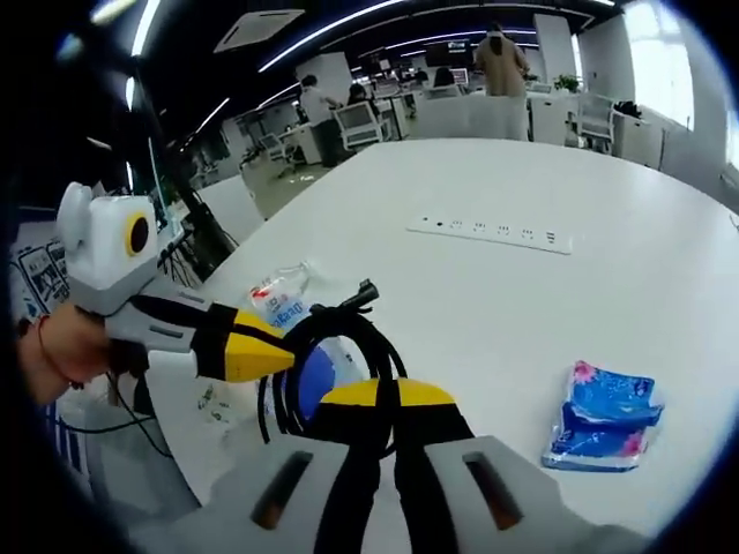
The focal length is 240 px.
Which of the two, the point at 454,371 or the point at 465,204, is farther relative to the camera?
the point at 465,204

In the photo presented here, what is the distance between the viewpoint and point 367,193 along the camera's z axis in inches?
23.44

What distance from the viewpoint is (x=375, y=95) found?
287.2 cm

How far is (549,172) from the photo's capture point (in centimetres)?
47.4

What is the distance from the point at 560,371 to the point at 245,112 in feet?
20.455

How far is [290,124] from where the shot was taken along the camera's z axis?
4.558 meters

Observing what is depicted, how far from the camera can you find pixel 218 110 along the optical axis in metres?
3.591

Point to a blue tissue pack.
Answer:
(606,418)

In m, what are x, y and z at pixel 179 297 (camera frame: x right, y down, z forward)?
(-0.149, 0.021, 0.131)

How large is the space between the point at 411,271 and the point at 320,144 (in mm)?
3741

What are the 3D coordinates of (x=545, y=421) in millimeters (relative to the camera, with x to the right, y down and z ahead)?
(154, 145, 157)

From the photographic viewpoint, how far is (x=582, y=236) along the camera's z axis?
0.304 m

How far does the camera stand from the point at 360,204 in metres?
0.556

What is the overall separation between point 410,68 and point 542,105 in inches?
91.87

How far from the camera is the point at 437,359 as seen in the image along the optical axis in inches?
9.66

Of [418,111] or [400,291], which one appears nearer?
[400,291]

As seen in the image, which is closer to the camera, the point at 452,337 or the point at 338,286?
the point at 452,337

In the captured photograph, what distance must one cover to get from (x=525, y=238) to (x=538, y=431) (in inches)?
11.19
